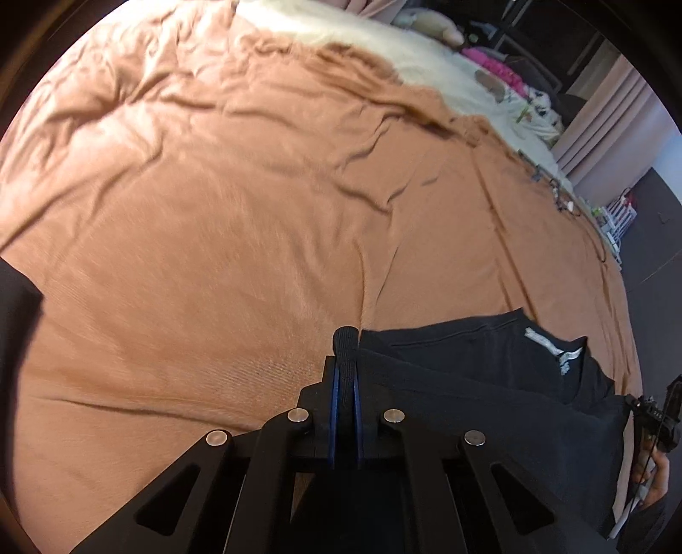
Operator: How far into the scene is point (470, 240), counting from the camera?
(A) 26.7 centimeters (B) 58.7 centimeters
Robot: (A) 26.7 centimeters
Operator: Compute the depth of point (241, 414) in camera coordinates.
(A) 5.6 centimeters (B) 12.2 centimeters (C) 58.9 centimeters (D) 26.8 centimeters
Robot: (B) 12.2 centimeters
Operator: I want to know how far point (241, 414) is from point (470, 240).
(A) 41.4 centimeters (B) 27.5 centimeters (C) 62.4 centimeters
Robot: (B) 27.5 centimeters
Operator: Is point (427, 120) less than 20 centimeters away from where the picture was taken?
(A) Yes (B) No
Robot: (B) No
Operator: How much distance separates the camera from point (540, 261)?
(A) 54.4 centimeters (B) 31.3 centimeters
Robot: (B) 31.3 centimeters
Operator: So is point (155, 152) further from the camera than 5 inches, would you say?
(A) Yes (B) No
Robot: (A) Yes
